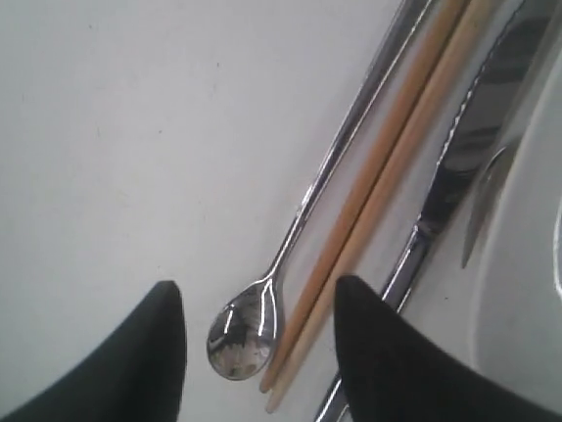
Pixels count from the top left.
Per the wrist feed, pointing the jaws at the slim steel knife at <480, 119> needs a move up.
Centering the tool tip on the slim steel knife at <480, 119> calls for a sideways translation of 8.5 centimeters to the right.
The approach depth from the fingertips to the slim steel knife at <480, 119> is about 7.9 centimeters.
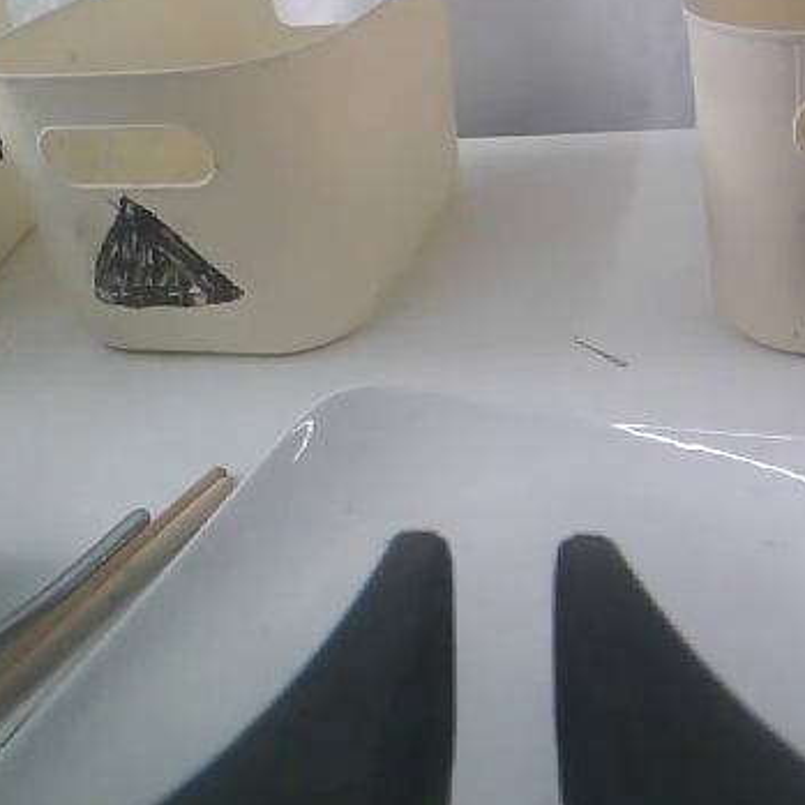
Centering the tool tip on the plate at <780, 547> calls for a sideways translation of 10.2 centimeters to the right.
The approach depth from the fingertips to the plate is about 24.3 centimeters.
